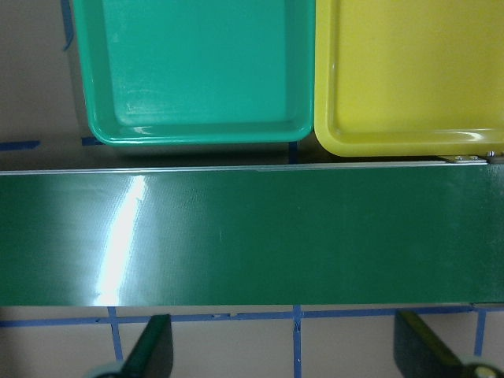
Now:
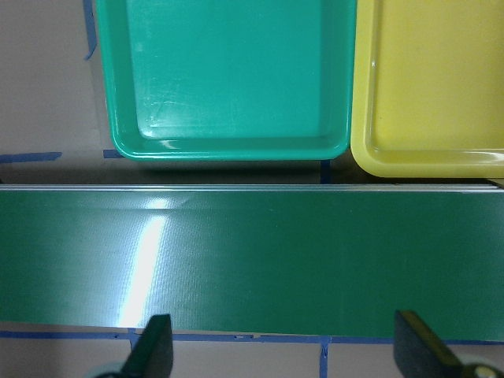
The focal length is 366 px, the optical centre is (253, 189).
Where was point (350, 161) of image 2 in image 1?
[313, 143]
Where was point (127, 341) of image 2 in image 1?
[109, 325]
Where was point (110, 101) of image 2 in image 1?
[88, 89]
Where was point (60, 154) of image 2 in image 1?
[39, 143]
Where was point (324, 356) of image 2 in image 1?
[298, 331]
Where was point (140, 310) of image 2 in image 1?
[120, 288]
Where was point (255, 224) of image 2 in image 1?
[228, 201]
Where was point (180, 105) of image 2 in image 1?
[155, 93]
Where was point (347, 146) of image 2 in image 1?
[311, 129]
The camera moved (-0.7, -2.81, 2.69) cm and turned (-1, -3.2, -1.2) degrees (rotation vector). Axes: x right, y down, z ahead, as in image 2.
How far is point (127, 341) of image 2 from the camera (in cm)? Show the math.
Same point in image 1: (109, 325)
Lens distortion: small
Corrected for the turn = (109, 325) rotated by (1, 3.2, 1.2) degrees = (130, 312)
Disparity in y = 312 - 341 = -29 px
Pixels from centre = 312 - 189 = 123 px
Depth = (focal length × move down - pixels from centre × move ahead) / disparity = (366 × (-2.81) - 123 × 2.69) / (-29) = (-1028.46 - 330.87) / (-29) = -1359.33 / (-29) = 46.9 cm
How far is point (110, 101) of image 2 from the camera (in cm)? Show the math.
Same point in image 1: (88, 89)
Lens distortion: small
Corrected for the turn = (88, 89) rotated by (1, 3.2, 1.2) degrees = (113, 81)
Disparity in y = 81 - 101 = -20 px
Pixels from centre = 81 - 189 = -108 px
Depth = (focal length × move down - pixels from centre × move ahead) / disparity = (366 × (-2.81) - (-108) × 2.69) / (-20) = (-1028.46 - (-290.52)) / (-20) = -737.94 / (-20) = 36.9 cm
